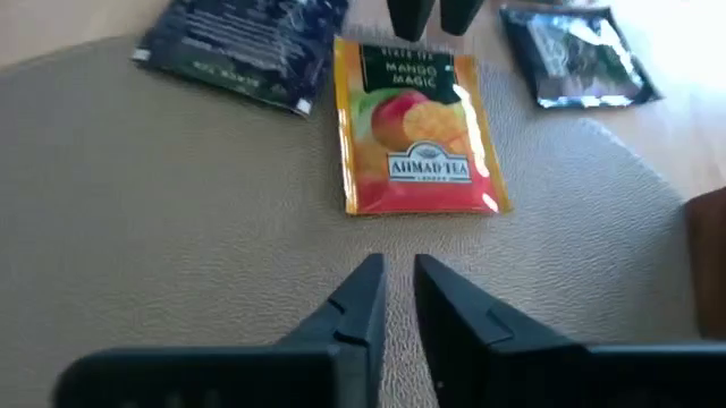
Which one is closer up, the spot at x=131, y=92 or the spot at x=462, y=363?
the spot at x=462, y=363
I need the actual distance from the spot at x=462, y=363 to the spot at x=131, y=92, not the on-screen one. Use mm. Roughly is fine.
137 mm
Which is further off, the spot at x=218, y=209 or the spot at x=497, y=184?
the spot at x=497, y=184
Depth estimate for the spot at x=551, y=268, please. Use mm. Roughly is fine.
139 mm
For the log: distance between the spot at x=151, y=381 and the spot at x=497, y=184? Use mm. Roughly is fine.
135 mm
